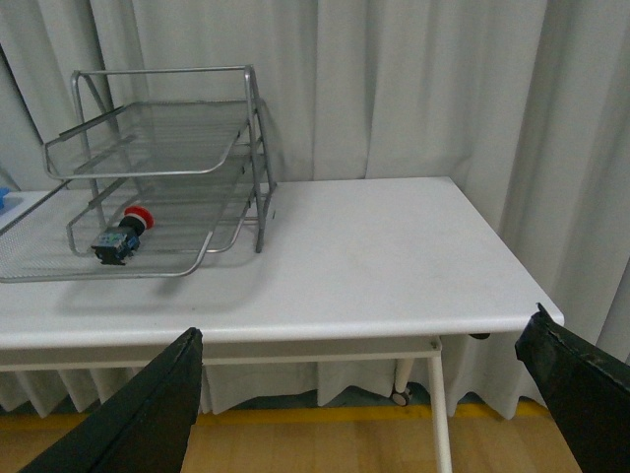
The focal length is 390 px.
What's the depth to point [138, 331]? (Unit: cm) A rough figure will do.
47

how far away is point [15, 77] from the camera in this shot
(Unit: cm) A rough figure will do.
70

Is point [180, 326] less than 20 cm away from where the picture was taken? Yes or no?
no

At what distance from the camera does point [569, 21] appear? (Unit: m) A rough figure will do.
0.65

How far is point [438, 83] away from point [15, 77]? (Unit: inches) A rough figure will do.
30

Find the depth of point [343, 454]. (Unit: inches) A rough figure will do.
41

